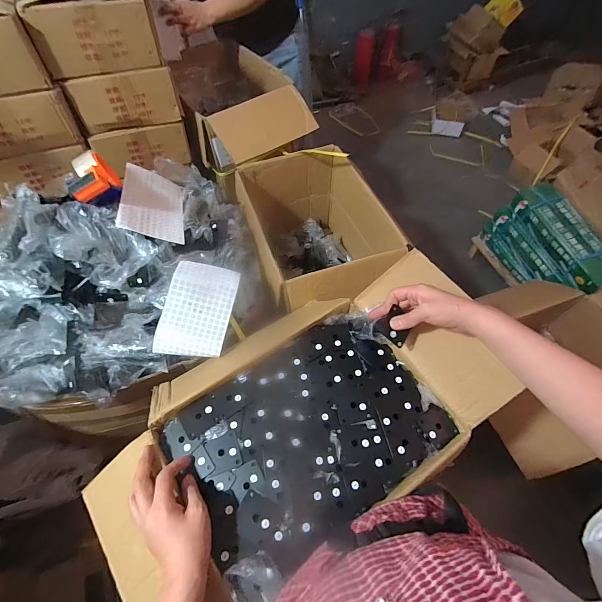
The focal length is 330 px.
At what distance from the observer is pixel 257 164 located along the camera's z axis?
92.2 centimetres

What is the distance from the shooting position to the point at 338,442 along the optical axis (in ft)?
1.712

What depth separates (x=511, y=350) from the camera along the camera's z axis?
0.435 m

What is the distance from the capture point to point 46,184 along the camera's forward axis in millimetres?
849

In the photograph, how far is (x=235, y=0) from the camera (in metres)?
0.963

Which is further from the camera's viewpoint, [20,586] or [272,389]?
[20,586]

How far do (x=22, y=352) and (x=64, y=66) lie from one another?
0.605 meters

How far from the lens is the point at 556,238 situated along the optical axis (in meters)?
1.341

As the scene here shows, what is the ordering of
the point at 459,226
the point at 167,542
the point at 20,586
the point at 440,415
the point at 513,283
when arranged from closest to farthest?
the point at 167,542
the point at 440,415
the point at 20,586
the point at 513,283
the point at 459,226

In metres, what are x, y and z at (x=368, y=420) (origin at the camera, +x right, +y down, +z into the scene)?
(0.109, 0.194, 0.539)

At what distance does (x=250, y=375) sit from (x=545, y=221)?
4.677 ft

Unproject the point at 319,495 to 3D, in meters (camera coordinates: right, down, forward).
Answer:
(0.027, 0.279, 0.477)

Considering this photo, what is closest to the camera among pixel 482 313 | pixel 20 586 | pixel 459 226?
pixel 482 313

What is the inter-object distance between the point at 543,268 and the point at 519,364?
4.188 feet

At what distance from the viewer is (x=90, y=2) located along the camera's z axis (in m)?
0.658

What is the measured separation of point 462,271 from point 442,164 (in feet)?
2.274

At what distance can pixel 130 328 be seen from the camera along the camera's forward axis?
65.8cm

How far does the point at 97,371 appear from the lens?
642 mm

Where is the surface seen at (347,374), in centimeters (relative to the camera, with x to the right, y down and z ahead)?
(8.1, 12.7, 57.4)

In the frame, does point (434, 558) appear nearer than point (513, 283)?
Yes

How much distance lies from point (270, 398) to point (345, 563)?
0.270 meters

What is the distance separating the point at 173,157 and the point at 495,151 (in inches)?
84.79

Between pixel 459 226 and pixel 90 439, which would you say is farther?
pixel 459 226
